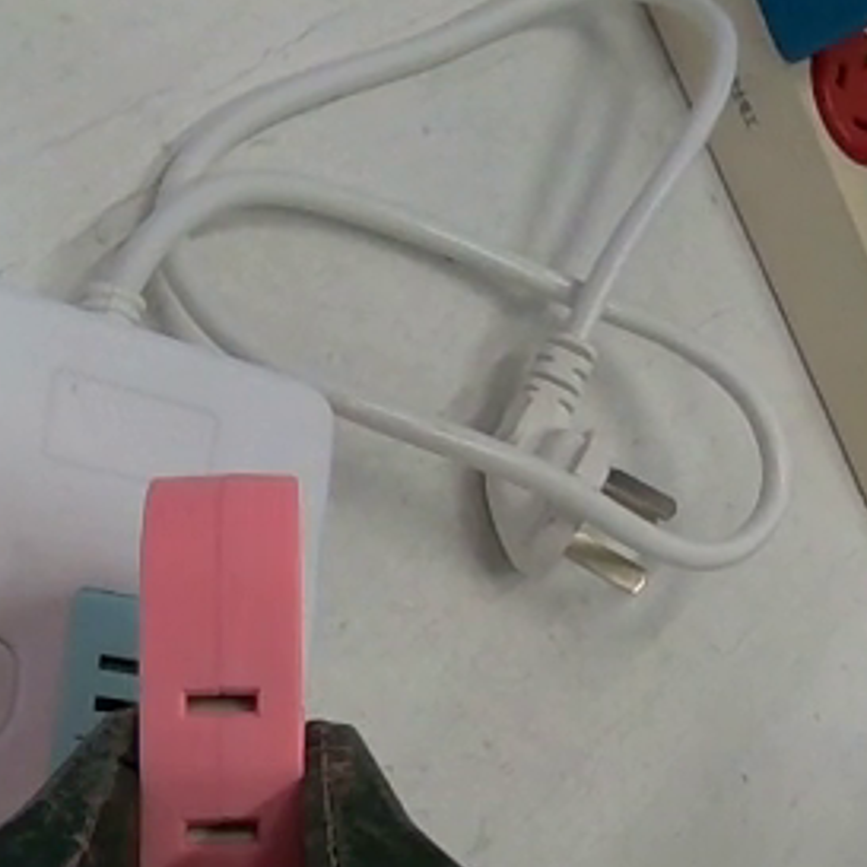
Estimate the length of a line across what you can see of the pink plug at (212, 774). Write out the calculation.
True span ≈ 1.6 cm
Edges: (140, 775), (302, 774)
Span in pixels = √((302 - 140)² + (775 - 774)²) = 162 px
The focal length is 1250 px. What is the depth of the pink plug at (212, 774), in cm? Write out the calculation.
Distance from the camera = focal length · true span / span in pixels = 1250 · 1.6 / 162 = 12.3 cm
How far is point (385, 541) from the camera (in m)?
0.26
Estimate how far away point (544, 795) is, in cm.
27.5
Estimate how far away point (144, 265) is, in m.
0.22
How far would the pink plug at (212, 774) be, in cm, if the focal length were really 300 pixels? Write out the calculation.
Distance from the camera = focal length · true span / span in pixels = 300 · 1.6 / 162 = 3.0 cm
